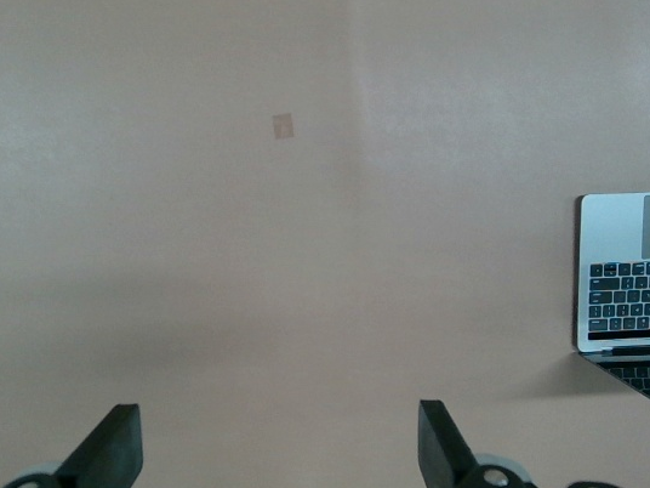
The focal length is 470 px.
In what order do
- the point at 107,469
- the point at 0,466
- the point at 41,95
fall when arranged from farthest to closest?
1. the point at 0,466
2. the point at 41,95
3. the point at 107,469

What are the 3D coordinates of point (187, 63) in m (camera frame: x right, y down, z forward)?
(-0.165, -0.216, 0.551)

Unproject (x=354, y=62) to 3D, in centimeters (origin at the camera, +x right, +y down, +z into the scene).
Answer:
(3.6, -21.9, 56.2)

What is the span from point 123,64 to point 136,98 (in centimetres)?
4.2

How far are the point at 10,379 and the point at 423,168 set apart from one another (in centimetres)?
59.0

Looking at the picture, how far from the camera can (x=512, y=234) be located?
605 millimetres

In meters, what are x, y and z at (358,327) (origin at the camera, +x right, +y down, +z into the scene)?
(0.043, 0.107, 0.609)

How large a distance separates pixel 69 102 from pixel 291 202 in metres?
0.292

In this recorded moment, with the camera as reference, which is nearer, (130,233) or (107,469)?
(107,469)

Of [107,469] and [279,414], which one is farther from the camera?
[279,414]

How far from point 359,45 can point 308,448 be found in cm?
51.9

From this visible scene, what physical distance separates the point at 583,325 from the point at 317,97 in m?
0.454

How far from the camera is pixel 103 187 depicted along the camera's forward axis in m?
0.565

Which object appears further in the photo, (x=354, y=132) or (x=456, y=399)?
(x=456, y=399)

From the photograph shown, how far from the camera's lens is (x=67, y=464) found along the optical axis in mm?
116

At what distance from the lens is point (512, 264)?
61.0 cm

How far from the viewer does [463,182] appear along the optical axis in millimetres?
590

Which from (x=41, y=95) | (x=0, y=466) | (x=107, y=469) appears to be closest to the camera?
(x=107, y=469)

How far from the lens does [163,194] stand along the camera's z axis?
57.1cm

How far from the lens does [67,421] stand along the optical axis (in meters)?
0.602

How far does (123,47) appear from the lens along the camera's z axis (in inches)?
21.43

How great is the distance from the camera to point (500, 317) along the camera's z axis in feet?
2.033

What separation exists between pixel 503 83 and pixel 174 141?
1.345 feet
